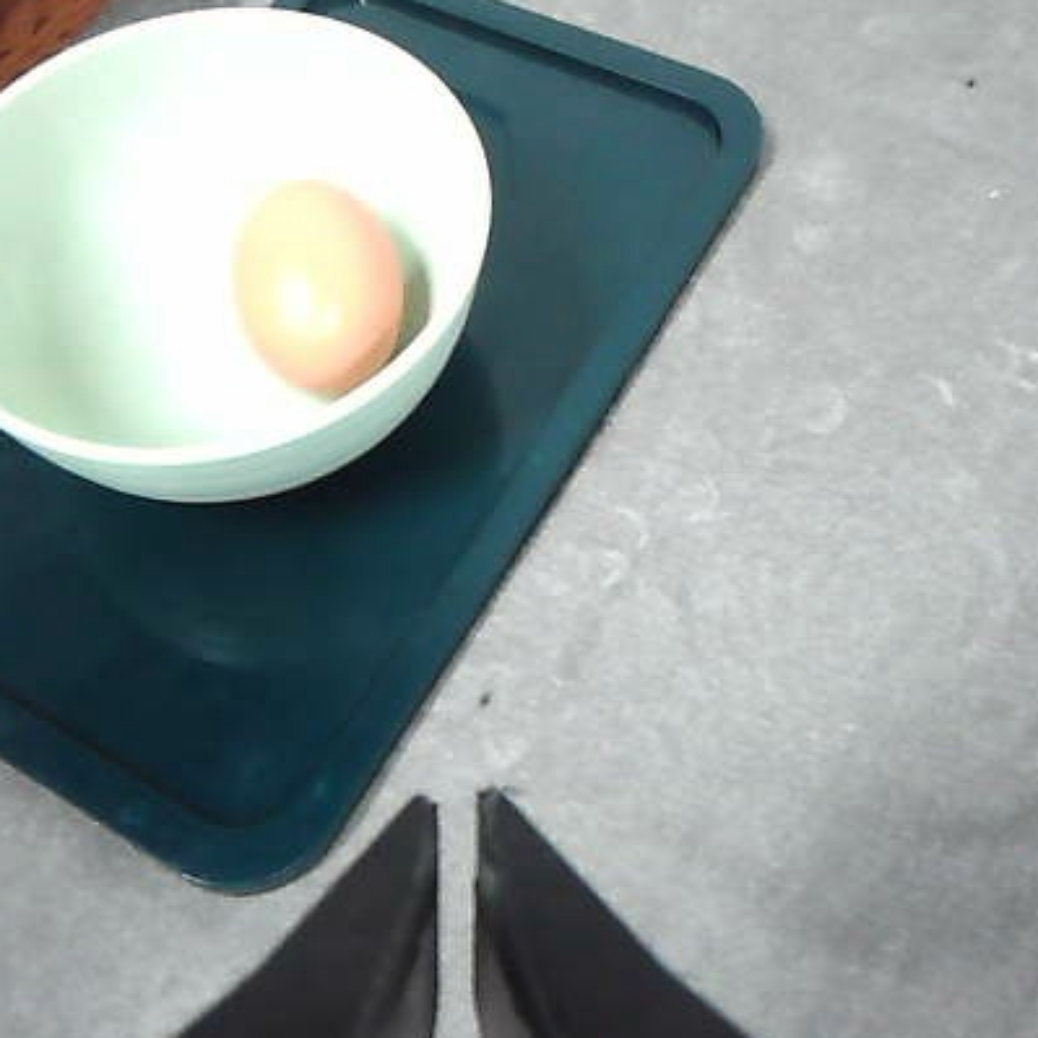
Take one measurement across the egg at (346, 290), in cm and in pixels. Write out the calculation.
Actual size ≈ 4.5 cm
Opposite edges: (232, 290), (409, 290)
Apparent size = 409 - 232 = 177 px
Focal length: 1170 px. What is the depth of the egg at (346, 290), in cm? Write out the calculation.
Distance = focal length · actual size / apparent size = 1170 · 4.5 / 177 = 29.7 cm
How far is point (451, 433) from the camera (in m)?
0.31
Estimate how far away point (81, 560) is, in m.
0.30
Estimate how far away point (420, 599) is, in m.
0.29
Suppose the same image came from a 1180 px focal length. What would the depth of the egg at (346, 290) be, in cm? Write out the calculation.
Distance = focal length · actual size / apparent size = 1180 · 4.5 / 177 = 30.0 cm
